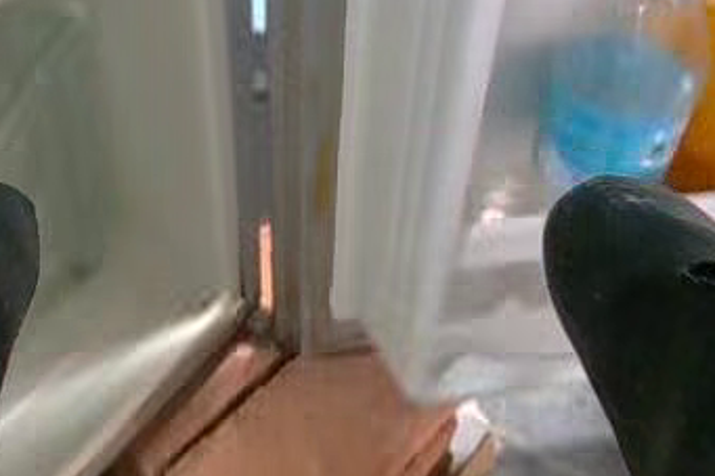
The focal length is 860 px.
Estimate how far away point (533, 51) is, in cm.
39.3
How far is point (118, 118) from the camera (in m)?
0.483
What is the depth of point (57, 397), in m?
0.490
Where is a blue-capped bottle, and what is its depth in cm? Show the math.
Position in the image: (625, 84)
Opposite edges: (565, 44), (705, 72)
Size in the image = √((705 − 565)² + (72 − 44)²) = 143 px
Physical size ≈ 5.9 cm
Depth = focal length × physical size / size in the image = 860 × 5.9 / 143 = 35.5 cm
